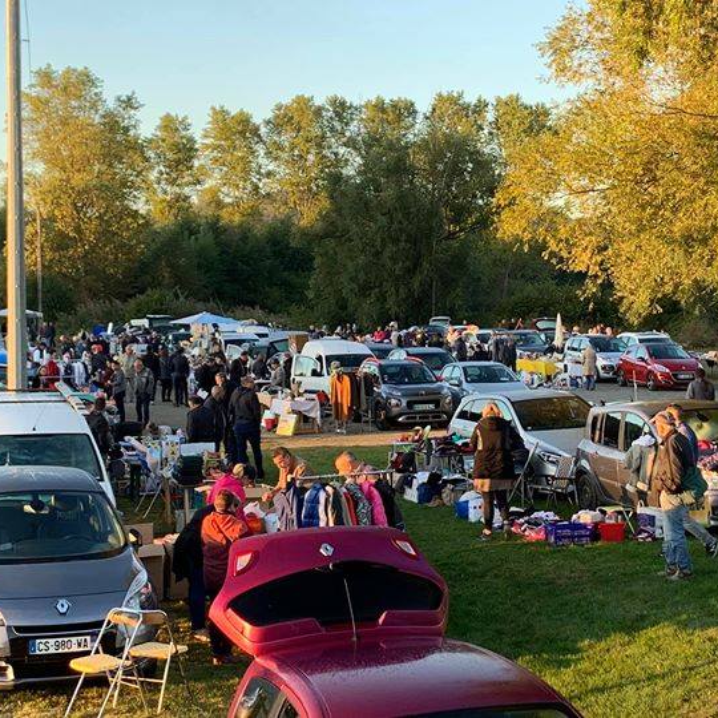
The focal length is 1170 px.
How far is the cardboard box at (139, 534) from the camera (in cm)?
1241.8
